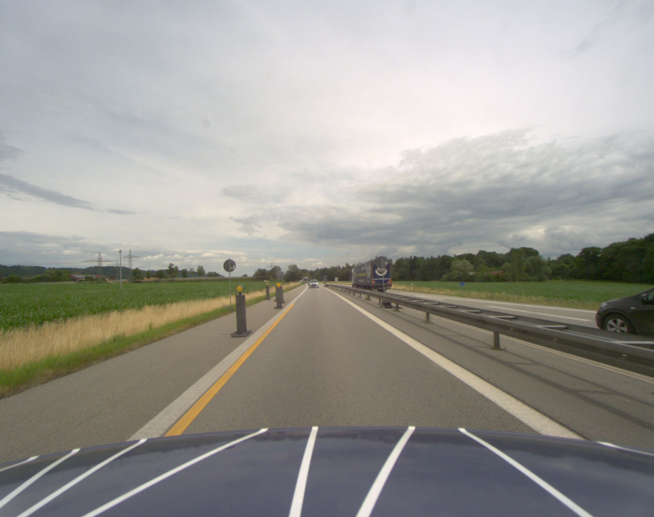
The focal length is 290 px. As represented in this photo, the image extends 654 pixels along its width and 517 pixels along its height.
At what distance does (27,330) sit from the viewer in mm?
14106

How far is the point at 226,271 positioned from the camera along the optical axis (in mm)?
16469

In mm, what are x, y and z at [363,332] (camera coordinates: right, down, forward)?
(1155, 2319, 8844)

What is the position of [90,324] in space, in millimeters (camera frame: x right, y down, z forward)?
(-13879, 3890, 15975)

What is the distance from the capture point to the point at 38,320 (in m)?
18.0

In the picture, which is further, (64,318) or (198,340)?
(64,318)

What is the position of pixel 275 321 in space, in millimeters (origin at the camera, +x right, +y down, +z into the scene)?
(-2165, 2651, 11744)

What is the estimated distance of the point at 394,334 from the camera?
8.45 metres

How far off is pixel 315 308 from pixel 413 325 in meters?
7.22

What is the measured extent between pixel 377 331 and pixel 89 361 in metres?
7.35

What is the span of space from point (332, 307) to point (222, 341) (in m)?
9.34

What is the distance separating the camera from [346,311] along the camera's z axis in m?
14.7

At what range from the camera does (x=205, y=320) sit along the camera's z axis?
1189 centimetres

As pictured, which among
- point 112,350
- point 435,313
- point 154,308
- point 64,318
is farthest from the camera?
point 154,308

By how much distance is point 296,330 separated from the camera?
31.2ft

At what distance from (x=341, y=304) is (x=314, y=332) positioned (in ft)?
32.6

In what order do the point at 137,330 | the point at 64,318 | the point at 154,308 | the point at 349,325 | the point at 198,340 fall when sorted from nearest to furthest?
the point at 198,340
the point at 349,325
the point at 137,330
the point at 64,318
the point at 154,308

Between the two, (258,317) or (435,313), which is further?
(258,317)

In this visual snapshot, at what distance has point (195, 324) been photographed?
10.5 metres

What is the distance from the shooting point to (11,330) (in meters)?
15.6

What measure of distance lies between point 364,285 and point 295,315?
2713 centimetres

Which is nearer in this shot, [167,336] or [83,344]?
[167,336]

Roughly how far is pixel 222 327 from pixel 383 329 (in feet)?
19.8
